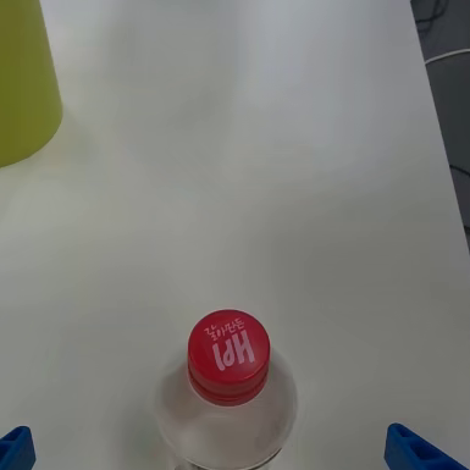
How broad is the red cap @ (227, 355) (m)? around 0.029 m
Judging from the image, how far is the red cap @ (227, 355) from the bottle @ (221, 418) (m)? around 0.036 m
